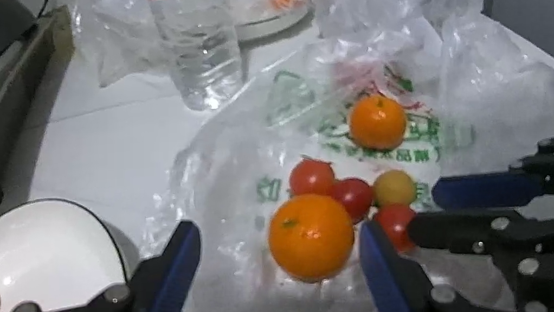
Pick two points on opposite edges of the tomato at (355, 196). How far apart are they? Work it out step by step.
True size ≈ 2.4 cm
Edges: (341, 180), (368, 211)
Size in the image = √((368 - 341)² + (211 - 180)²) = 41 px
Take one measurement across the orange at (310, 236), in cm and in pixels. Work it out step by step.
True size ≈ 4.3 cm
Edges: (299, 279), (322, 195)
Size in the image = √((322 - 299)² + (279 - 195)²) = 87 px
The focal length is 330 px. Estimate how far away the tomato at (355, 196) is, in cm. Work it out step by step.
Distance = focal length × true size / size in the image = 330 × 2.4 / 41 = 19.3 cm
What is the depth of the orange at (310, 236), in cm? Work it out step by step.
Distance = focal length × true size / size in the image = 330 × 4.3 / 87 = 16.3 cm
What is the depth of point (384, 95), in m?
0.251
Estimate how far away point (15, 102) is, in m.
0.294
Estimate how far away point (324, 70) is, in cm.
24.6
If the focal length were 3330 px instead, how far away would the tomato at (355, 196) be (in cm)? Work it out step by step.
Distance = focal length × true size / size in the image = 3330 × 2.4 / 41 = 194.9 cm
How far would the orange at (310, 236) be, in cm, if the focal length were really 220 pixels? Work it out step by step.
Distance = focal length × true size / size in the image = 220 × 4.3 / 87 = 10.9 cm
